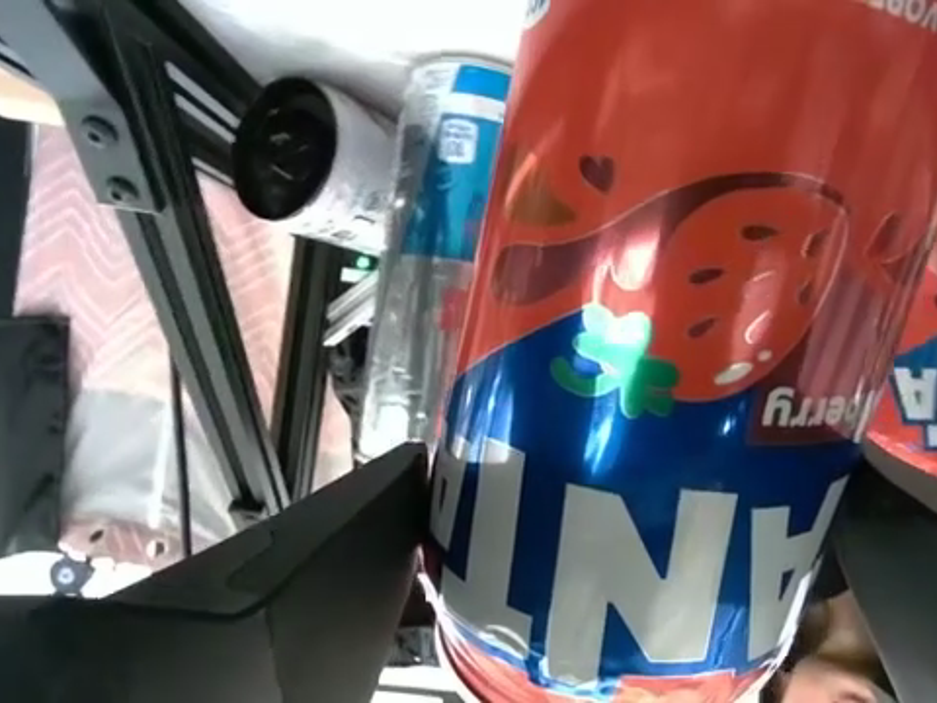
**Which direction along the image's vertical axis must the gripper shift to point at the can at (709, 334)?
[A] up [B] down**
A

